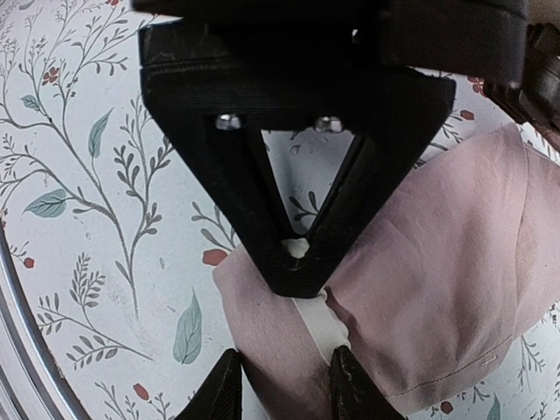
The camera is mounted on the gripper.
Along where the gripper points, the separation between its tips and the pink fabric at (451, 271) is 0.022 metres.
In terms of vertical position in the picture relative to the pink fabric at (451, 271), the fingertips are further down.
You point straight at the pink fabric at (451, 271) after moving 0.068 metres to the right and 0.019 metres up.
